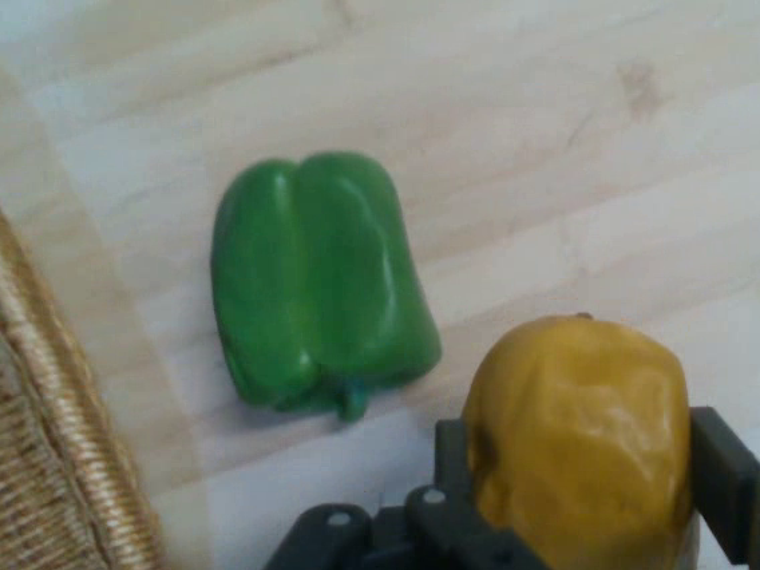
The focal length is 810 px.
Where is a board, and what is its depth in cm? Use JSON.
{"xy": [642, 161], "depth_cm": 29.2}
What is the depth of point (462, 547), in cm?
11.3
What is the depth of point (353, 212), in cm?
24.3
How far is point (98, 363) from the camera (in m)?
0.294
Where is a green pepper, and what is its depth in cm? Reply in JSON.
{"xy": [319, 281], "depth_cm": 24.4}
